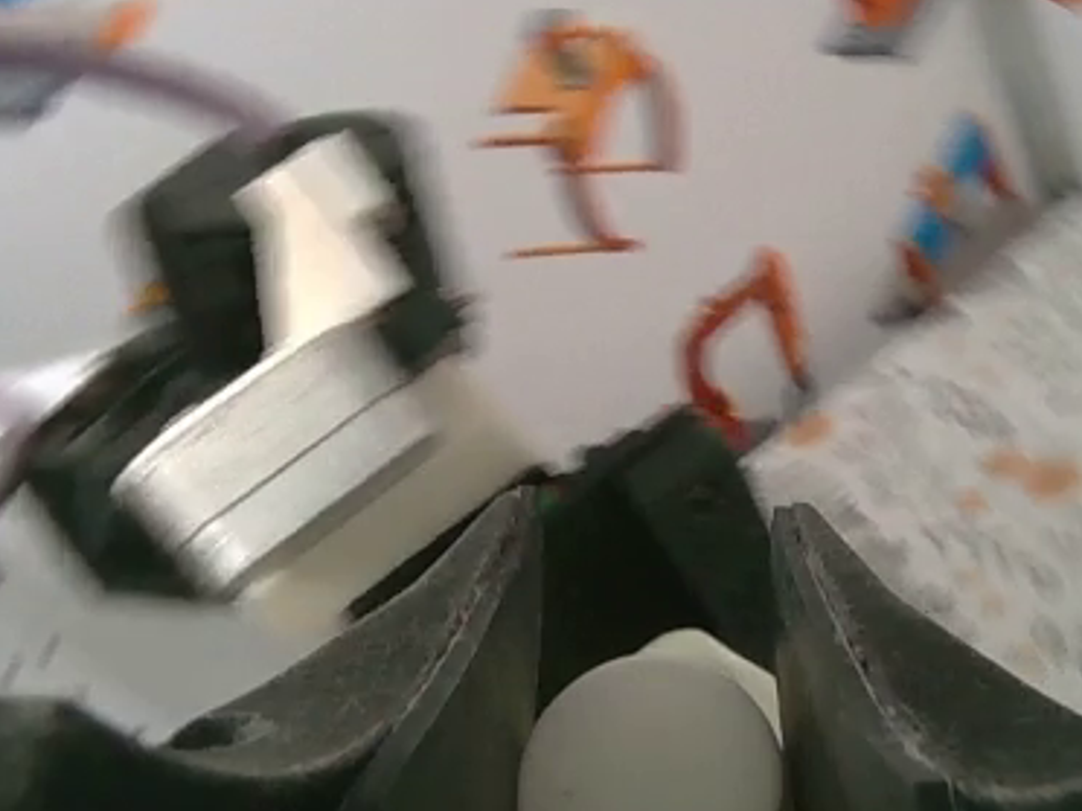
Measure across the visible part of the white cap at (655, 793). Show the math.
Real span: about 2.7 cm
Edge pixels: (517, 803), (784, 785)
Apparent span = sqrt((784 - 517)^2 + (803 - 785)^2) = 268 px
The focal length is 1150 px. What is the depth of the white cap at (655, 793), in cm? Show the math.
Distance = focal length * real span / apparent span = 1150 * 2.7 / 268 = 11.6 cm
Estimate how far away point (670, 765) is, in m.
0.116
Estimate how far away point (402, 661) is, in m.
0.090
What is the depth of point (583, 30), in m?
0.814
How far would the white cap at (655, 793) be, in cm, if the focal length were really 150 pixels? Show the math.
Distance = focal length * real span / apparent span = 150 * 2.7 / 268 = 1.5 cm
